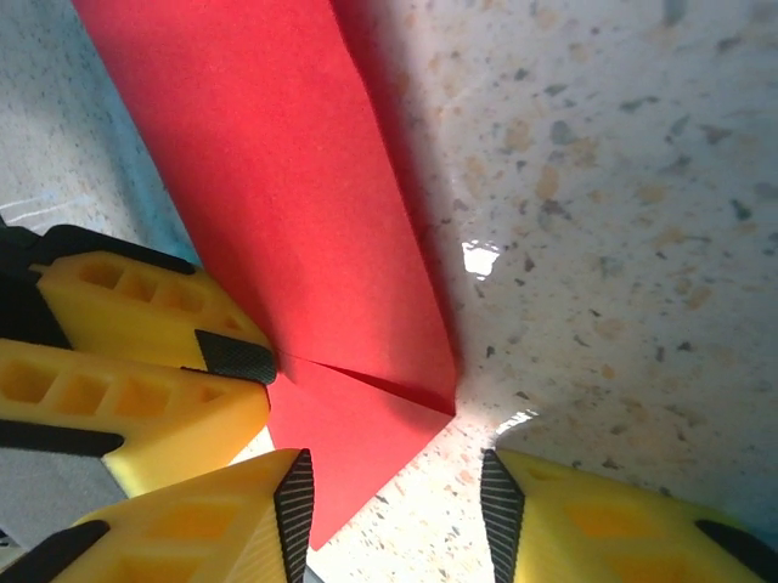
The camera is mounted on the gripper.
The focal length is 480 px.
Operator: Give me the side offset to the red paper sheet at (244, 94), measured from the fingertips. No need to be exact. Reply in plain English.
Robot: 30 mm left.
Operator: Quick one: in the hand's frame, is the red paper sheet up or down from the tool line, and how far? No need to be exact. Reply in plain English.
Robot: 67 mm up in the tool frame.
Operator: How far forward is the red paper sheet, measured from the fingertips along where the gripper points? No need to be exact. Reply in plain English.
Robot: About 31 mm.
